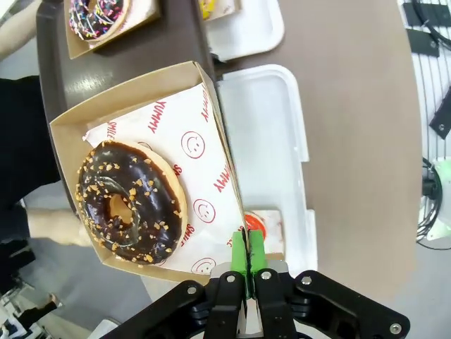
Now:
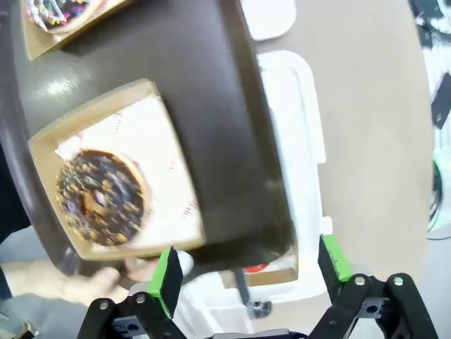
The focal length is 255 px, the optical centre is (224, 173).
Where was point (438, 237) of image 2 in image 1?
[438, 247]
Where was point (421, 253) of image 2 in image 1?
[409, 258]
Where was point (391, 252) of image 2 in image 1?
[376, 252]
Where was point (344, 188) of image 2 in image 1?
[329, 186]
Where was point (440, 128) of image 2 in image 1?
[443, 138]
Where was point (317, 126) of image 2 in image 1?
[301, 129]
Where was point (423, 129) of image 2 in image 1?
[411, 137]
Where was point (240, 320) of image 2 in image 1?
hidden
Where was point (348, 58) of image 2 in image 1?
[335, 69]
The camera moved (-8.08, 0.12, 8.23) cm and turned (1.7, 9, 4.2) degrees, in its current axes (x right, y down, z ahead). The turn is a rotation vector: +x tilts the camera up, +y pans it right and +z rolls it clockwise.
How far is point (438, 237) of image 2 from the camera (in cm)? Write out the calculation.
In image 1: (438, 247)
Lens distortion: too large to triangulate
Estimated depth ≈ 56.3 cm
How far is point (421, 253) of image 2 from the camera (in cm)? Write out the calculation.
In image 1: (409, 258)
Lens distortion: too large to triangulate
Estimated depth ≈ 44.0 cm
